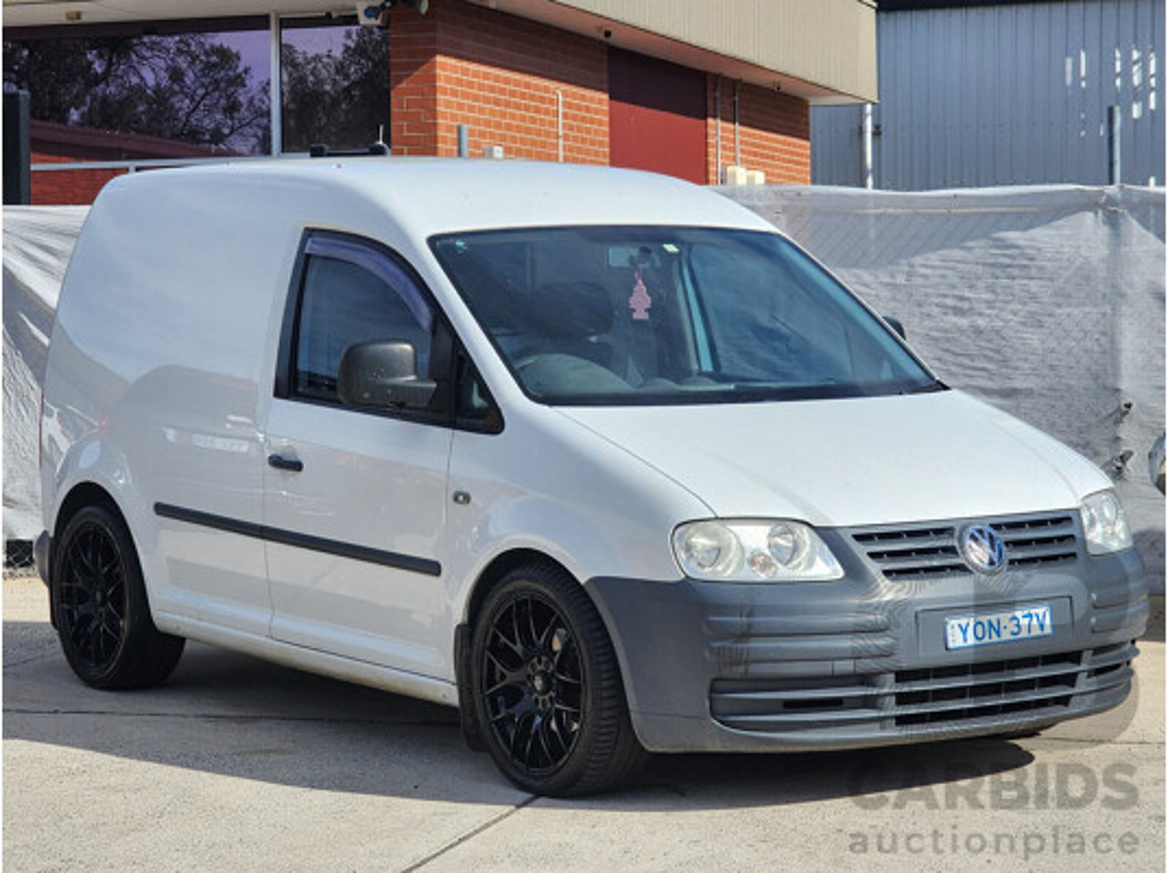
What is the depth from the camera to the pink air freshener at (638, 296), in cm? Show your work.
Edge pixels: (640, 272), (640, 321)
Real size parallel to the image plane ≈ 16.5 cm
Size in pixels = 321 - 272 = 49 px
Focal length ≈ 2210 px
Distance from the camera = focal length · real size / size in pixels = 2210 · 16.5 / 49 = 744.2 cm
